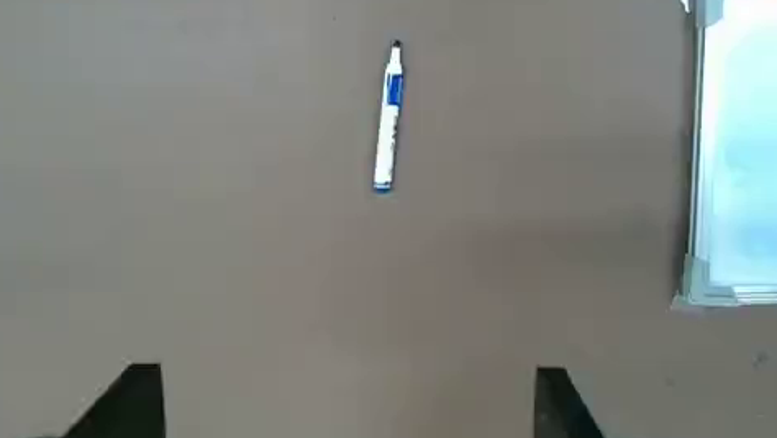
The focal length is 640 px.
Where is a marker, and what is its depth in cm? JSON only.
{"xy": [392, 74], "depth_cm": 57.1}
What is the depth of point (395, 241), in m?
0.597
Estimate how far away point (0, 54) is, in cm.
59.2
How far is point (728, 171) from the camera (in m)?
0.565
